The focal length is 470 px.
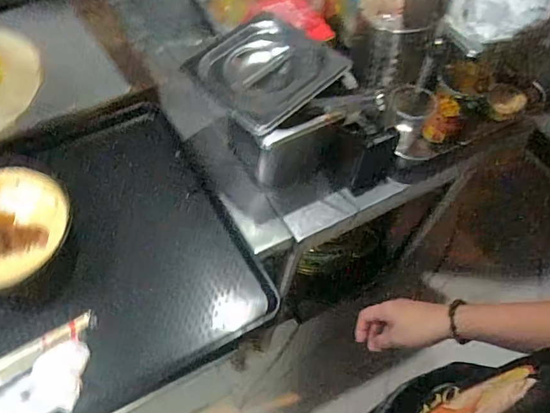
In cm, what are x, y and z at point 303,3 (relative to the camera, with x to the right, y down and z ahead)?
(4.4, -32.8, 79.8)

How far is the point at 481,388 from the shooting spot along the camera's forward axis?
36.6 cm

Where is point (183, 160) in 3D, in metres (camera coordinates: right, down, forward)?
(-0.143, -0.070, 0.731)

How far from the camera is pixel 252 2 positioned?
808 millimetres

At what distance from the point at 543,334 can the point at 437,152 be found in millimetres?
364

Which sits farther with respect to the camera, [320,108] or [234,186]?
[234,186]

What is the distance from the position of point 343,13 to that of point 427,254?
3.254ft

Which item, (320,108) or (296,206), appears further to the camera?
(296,206)

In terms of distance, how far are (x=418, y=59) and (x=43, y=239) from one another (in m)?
0.572

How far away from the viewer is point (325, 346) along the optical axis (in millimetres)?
1369

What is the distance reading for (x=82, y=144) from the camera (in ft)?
2.331

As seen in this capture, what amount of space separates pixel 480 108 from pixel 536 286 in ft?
3.598

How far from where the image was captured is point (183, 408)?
4.258ft

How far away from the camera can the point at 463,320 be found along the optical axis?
547mm

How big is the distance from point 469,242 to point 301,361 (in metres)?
0.659

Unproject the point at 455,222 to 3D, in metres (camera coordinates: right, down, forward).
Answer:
(0.538, 0.050, 1.500)

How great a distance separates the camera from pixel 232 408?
131.4cm

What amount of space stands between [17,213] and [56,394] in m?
0.232

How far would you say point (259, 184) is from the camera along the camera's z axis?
2.393ft

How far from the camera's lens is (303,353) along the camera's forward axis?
53.70 inches

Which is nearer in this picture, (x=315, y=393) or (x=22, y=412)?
(x=22, y=412)

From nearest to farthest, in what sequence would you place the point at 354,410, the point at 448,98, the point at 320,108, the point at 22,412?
the point at 22,412
the point at 320,108
the point at 448,98
the point at 354,410

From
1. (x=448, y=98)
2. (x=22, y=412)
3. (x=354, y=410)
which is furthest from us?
(x=354, y=410)
